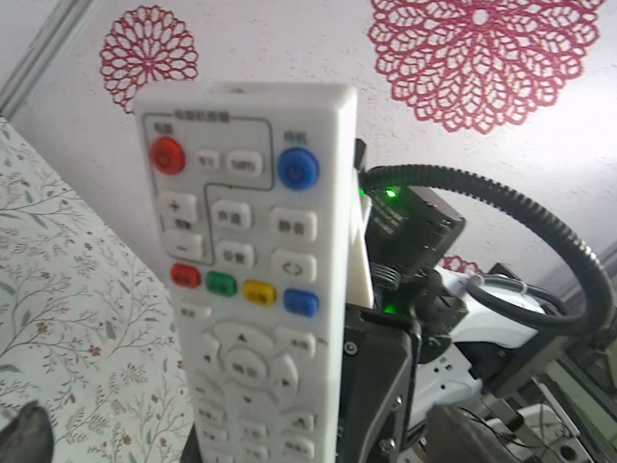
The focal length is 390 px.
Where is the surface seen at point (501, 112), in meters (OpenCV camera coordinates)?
(0.336, -0.204, 0.760)

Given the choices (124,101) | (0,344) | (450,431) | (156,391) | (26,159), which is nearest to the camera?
(450,431)

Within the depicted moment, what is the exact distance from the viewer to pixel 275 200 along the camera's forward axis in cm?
9.1

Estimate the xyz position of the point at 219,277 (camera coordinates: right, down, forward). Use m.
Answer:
(-0.025, 0.011, 0.105)

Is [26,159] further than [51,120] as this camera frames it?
No

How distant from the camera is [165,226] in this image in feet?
0.336

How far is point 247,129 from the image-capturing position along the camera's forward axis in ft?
0.274

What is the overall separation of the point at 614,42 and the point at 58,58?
1.019 meters

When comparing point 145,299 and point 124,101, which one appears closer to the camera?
point 145,299

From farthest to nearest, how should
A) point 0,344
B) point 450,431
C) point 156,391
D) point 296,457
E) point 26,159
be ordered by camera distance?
point 26,159 > point 156,391 > point 0,344 > point 296,457 > point 450,431

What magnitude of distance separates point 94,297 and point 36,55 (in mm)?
495

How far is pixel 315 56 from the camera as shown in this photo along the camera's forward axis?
738 mm

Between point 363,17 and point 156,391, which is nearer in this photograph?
point 156,391

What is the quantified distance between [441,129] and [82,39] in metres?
0.728

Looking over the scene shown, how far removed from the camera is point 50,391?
41.6 centimetres

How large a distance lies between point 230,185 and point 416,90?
0.732 m

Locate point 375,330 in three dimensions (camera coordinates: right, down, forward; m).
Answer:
(0.030, 0.044, 0.203)

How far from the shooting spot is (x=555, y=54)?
737 mm

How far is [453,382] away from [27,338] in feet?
1.676

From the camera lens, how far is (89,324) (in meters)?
0.530

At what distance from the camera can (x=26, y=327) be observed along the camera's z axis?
0.440 meters

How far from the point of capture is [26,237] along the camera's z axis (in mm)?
537

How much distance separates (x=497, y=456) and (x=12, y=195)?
0.713 meters
